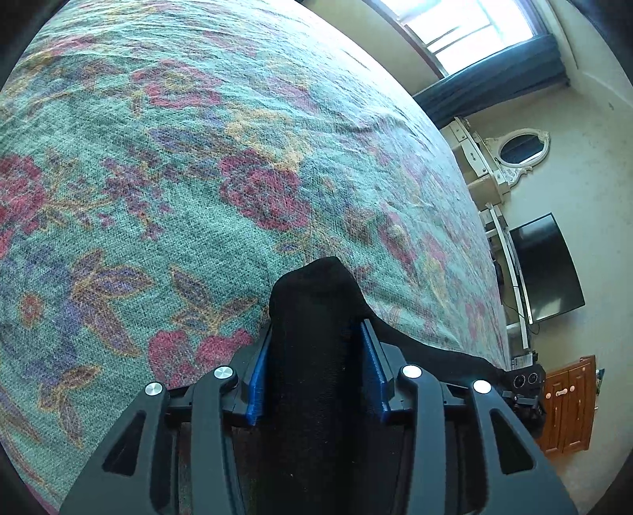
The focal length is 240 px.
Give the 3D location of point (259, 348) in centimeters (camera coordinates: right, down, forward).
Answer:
(-2.3, 3.4, 9.3)

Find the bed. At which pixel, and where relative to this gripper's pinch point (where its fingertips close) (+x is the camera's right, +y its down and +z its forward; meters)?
[198, 177], offset (-0.062, -0.081, -0.018)

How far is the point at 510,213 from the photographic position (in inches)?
69.99

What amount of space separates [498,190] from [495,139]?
898 millimetres

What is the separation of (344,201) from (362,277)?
2.49 inches

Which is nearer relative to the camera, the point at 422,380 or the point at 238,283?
the point at 422,380

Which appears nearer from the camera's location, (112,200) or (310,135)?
(112,200)

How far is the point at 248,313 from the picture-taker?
108mm

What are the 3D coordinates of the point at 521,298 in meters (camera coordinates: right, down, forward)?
(1.470, 0.239, 1.256)

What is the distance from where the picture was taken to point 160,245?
0.294ft

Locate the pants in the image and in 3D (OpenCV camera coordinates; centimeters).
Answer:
[312,356], at (-0.1, 4.0, 10.0)

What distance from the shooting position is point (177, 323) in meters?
0.084

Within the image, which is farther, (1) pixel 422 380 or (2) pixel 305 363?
(2) pixel 305 363

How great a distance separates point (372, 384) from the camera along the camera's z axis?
84 mm

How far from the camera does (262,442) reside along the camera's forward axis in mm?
83

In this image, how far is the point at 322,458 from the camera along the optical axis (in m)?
0.079

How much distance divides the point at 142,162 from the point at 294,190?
9.8cm

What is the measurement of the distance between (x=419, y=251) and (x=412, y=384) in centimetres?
22.2

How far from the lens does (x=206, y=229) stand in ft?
0.353
